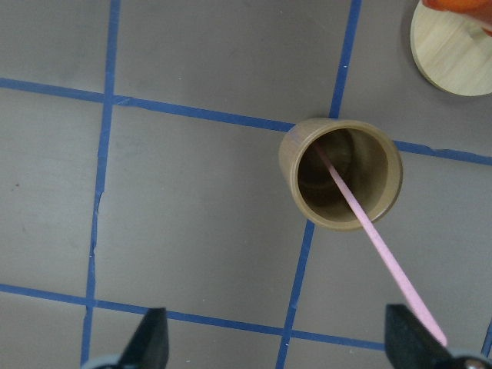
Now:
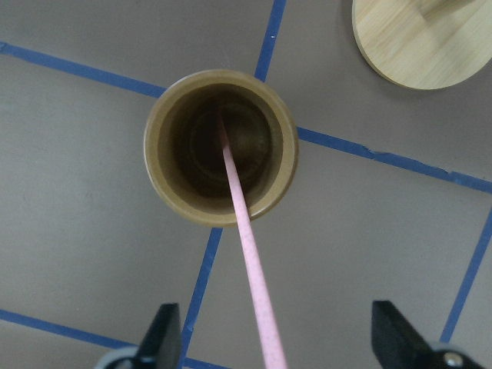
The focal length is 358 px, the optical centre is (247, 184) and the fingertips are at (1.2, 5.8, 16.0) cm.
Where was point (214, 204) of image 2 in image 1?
[331, 212]
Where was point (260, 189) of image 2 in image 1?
[366, 197]
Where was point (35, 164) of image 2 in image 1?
[162, 190]
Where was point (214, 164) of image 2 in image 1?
[307, 174]
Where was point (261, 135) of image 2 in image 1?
[344, 149]
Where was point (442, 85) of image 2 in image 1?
[489, 91]
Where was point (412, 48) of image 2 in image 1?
[463, 63]
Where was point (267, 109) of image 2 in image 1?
[363, 136]
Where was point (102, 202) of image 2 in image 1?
[217, 214]
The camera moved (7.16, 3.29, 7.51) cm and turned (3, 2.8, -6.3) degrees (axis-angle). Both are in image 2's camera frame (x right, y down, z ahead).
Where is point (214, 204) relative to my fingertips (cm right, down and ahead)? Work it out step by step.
In image 1: (331, 212)
Lens distortion: small
Corrected for the turn = (331, 212) rotated by (-3, -2.8, 6.3) degrees = (309, 239)
Parallax in x = 309 - 214 = 95 px
Pixels from centre = 309 - 247 = 62 px
Depth = (focal length * move right - pixels from centre * move ahead) / parallax = (358 * 7.16 - 62 * 7.51) / 95 = (2563.28 - 465.62) / 95 = 2097.66 / 95 = 22.1 cm
Right of the camera = (x - centre x) * depth / focal length = (214 - 247) * 22.1 / 358 = -2.0 cm
Down from the camera = (y - centre y) * depth / focal length = (204 - 184) * 22.1 / 358 = 1.2 cm
Offset = (right, down, depth) - fingertips = (-2.0, 1.2, 22.1) - (1.2, 5.8, 16.0) = (-3.2, -4.6, 6.1) cm
If I closed now, would that point be between the fingertips? no
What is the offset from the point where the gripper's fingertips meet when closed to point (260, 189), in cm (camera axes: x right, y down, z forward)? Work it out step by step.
In image 1: (366, 197)
Lens distortion: small
Corrected for the turn = (366, 197) rotated by (-3, -2.8, 6.3) degrees = (344, 227)
Parallax in x = 344 - 260 = 84 px
Pixels from centre = 344 - 247 = 97 px
Depth = (focal length * move right - pixels from centre * move ahead) / parallax = (358 * 7.16 - 97 * 7.51) / 84 = (2563.28 - 728.47) / 84 = 1834.81 / 84 = 21.8 cm
Right of the camera = (x - centre x) * depth / focal length = (260 - 247) * 21.8 / 358 = 0.8 cm
Down from the camera = (y - centre y) * depth / focal length = (189 - 184) * 21.8 / 358 = 0.3 cm
Offset = (right, down, depth) - fingertips = (0.8, 0.3, 21.8) - (1.2, 5.8, 16.0) = (-0.4, -5.5, 5.8) cm
If I closed now, would that point be between the fingertips? no
